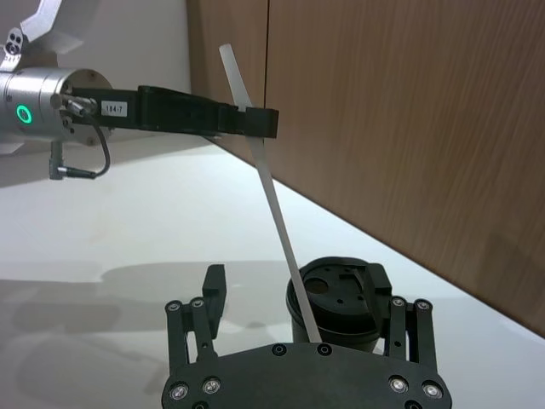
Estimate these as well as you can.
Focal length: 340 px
foreground pick, the cup vs the spot at column 263, row 31: cup
the spot at column 43, row 272 depth (from camera) (millimeters): 429
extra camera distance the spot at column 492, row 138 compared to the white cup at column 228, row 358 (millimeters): No white cup in this image
